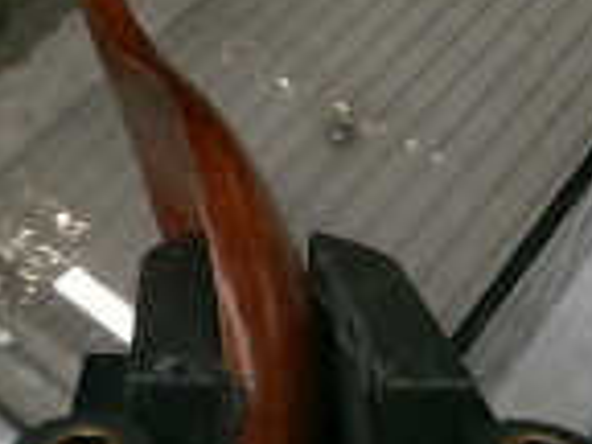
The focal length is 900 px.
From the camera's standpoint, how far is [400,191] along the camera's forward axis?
258 millimetres

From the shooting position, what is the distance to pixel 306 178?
26.0 cm

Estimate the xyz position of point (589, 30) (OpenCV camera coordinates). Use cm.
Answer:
(9.0, -6.0, 29.7)

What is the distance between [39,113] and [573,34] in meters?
0.169

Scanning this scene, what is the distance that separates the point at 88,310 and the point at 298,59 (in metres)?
0.109

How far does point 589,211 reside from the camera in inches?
7.61

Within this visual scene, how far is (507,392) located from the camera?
0.220 m

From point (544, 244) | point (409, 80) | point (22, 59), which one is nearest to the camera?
point (544, 244)

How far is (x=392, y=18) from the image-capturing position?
30.1cm

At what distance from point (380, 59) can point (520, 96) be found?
0.143ft

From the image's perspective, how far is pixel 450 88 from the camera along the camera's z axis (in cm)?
28.2

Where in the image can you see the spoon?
[199,166]

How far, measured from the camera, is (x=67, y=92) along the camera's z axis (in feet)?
0.901

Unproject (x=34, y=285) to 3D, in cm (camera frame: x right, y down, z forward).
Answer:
(-7.2, 1.7, 23.7)

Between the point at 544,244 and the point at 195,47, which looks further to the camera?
the point at 195,47

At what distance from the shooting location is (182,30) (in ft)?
0.978

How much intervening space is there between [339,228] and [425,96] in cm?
5.7

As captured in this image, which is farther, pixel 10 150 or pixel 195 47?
pixel 195 47
